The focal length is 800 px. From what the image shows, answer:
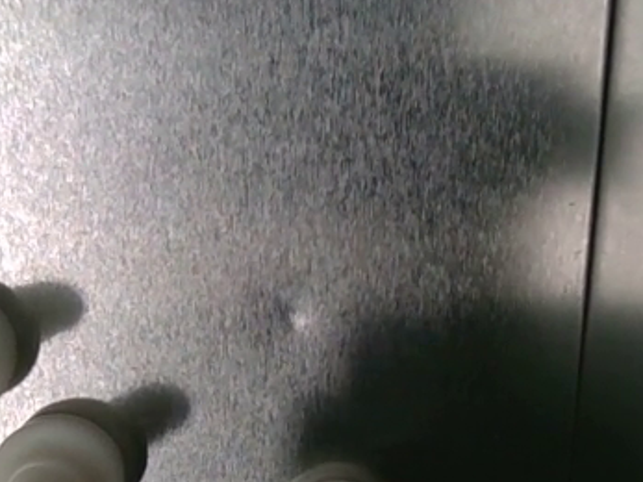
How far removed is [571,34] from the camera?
0.096 metres

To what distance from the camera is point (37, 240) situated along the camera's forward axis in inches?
3.78

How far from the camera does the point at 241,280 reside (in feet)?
0.321

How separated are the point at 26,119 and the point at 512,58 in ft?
0.189

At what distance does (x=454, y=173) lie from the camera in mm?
97

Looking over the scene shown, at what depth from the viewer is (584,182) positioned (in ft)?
0.323

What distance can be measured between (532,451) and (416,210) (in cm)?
3.6

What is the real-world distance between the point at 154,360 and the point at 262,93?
1.38 inches

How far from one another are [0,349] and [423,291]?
51mm

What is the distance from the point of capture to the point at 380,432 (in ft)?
0.332

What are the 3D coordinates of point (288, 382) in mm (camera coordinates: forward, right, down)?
(100, -4, 18)

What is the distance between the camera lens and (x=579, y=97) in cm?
9.7

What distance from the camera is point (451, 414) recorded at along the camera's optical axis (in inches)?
3.99

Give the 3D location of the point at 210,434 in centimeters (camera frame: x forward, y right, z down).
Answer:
(10.0, -1.4, 2.5)

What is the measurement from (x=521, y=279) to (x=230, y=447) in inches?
1.68

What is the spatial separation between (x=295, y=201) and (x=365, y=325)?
0.058ft

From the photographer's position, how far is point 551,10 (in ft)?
0.312

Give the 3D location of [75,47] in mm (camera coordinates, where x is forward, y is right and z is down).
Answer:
(94, -28, -22)
